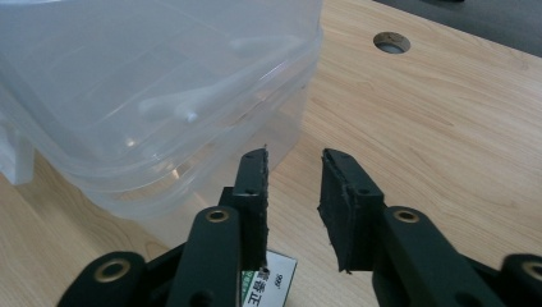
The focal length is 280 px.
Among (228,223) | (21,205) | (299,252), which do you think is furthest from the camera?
(21,205)

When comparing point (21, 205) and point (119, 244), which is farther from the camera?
point (21, 205)

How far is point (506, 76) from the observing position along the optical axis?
0.34m

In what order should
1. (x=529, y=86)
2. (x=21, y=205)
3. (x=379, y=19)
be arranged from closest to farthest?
(x=21, y=205) < (x=529, y=86) < (x=379, y=19)

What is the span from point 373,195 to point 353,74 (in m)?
0.30

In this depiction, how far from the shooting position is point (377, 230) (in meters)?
0.07

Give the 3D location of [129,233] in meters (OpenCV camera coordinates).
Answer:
(-0.119, 0.068, 0.234)

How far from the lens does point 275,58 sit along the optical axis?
17.3cm

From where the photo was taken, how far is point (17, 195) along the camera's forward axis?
25.5 cm

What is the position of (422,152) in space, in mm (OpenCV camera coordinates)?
(153, 0, 278)

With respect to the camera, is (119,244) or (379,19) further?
(379,19)

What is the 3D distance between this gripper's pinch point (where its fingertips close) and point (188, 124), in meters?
0.06

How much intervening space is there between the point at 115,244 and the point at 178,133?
151 millimetres

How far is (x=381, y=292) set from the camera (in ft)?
0.22

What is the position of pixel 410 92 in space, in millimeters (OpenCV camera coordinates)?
(165, -71, 325)

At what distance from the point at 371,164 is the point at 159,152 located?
0.20 m

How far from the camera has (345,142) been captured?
0.936 ft

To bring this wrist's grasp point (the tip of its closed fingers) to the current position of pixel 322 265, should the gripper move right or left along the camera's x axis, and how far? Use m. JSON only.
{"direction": "right", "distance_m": 0.032}

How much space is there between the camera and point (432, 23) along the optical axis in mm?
403

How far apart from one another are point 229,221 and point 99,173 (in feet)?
0.31

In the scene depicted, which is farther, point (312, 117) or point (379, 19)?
point (379, 19)

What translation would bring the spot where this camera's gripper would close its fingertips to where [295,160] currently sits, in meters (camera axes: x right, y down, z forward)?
(0.016, 0.001, 0.161)

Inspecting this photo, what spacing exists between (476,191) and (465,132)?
0.07 meters

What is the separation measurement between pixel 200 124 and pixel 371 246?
0.10 meters

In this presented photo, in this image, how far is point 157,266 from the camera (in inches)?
2.48

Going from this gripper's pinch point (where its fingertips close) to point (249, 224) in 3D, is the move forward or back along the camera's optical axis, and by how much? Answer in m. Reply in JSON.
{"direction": "back", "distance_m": 0.034}

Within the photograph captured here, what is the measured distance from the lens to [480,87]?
12.97 inches
